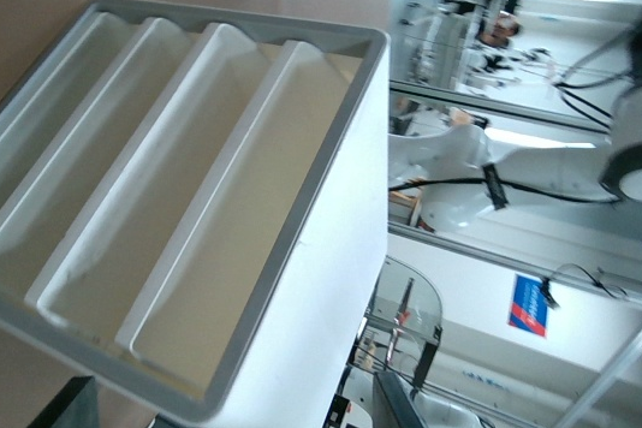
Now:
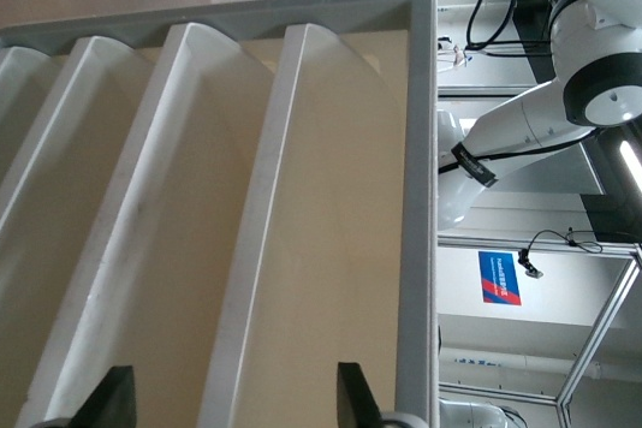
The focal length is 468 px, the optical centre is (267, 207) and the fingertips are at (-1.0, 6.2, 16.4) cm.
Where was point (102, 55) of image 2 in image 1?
[161, 32]
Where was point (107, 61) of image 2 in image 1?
[163, 37]
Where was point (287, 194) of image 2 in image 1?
[262, 154]
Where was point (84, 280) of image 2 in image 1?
[111, 179]
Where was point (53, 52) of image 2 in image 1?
[130, 21]
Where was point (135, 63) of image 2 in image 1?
[183, 41]
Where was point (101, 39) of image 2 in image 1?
[163, 20]
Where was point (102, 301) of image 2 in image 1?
[120, 196]
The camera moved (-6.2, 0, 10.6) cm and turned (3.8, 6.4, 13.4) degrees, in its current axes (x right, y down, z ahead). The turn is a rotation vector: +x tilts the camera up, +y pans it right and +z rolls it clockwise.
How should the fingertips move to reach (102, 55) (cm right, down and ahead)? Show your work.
In image 1: (161, 32)
Lens distortion: small
Corrected for the turn = (161, 32) rotated by (-3.8, -6.4, -13.4) degrees = (72, 96)
Disparity in y = 96 - 55 = 41 px
Pixels from centre = 96 - 207 = -111 px
Depth = (focal length * move down - pixels from centre * move ahead) / disparity = (468 * 0 - (-111) * 10.6) / 41 = (0 - (-1176.6)) / 41 = 1176.6 / 41 = 28.7 cm
Right of the camera = (x - centre x) * depth / focal length = (102 - 267) * 28.7 / 468 = -10.1 cm
Down from the camera = (y - centre y) * depth / focal length = (55 - 207) * 28.7 / 468 = -9.3 cm
Offset = (right, down, depth) - fingertips = (-10.1, -9.3, 28.7) - (-1.0, 6.2, 16.4) = (-9.1, -15.5, 12.3) cm
Between the fingers? no
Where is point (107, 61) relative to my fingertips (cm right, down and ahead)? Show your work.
In image 1: (163, 37)
Lens distortion: small
Corrected for the turn = (163, 37) rotated by (-3.8, -6.4, -13.4) degrees = (76, 101)
Disparity in y = 101 - 61 = 40 px
Pixels from centre = 101 - 207 = -106 px
Depth = (focal length * move down - pixels from centre * move ahead) / disparity = (468 * 0 - (-106) * 10.6) / 40 = (0 - (-1123.6)) / 40 = 1123.6 / 40 = 28.1 cm
Right of the camera = (x - centre x) * depth / focal length = (107 - 267) * 28.1 / 468 = -9.6 cm
Down from the camera = (y - centre y) * depth / focal length = (61 - 207) * 28.1 / 468 = -8.8 cm
Offset = (right, down, depth) - fingertips = (-9.6, -8.8, 28.1) - (-1.0, 6.2, 16.4) = (-8.6, -15.0, 11.7) cm
Between the fingers? no
